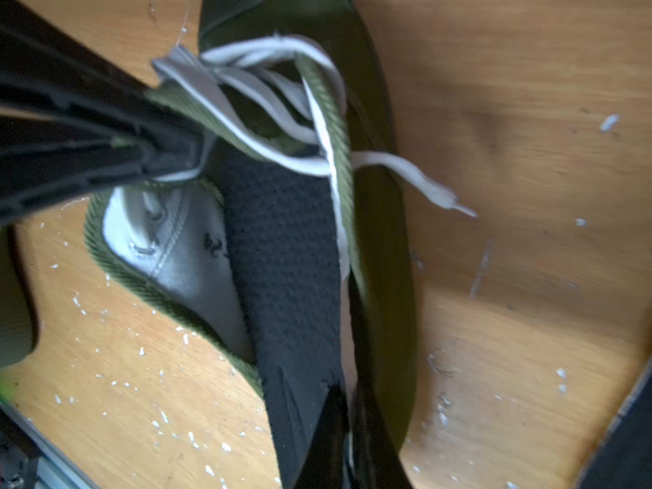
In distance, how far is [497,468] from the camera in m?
0.144

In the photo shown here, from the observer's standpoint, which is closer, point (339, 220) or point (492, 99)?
point (339, 220)

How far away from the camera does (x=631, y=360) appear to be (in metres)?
0.120

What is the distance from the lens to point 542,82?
0.429 ft

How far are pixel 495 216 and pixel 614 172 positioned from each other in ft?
0.173

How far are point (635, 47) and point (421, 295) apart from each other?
146mm

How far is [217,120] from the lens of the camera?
8.2 cm

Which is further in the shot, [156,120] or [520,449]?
[520,449]

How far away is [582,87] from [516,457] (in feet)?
0.587

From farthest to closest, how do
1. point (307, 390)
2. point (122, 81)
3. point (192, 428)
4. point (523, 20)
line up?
point (192, 428) > point (523, 20) > point (307, 390) > point (122, 81)

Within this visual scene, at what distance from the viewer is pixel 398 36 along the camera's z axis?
0.158 meters

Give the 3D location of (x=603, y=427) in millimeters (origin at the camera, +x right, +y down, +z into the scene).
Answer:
(135, 83, 126)

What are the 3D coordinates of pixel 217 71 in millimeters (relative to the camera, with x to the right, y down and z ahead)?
(-32, -48, 84)

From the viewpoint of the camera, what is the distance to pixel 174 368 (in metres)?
0.245

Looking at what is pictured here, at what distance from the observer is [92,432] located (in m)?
0.296

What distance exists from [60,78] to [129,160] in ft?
0.071

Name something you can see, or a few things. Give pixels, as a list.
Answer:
- black insole (286,254)

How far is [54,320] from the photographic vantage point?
0.317m
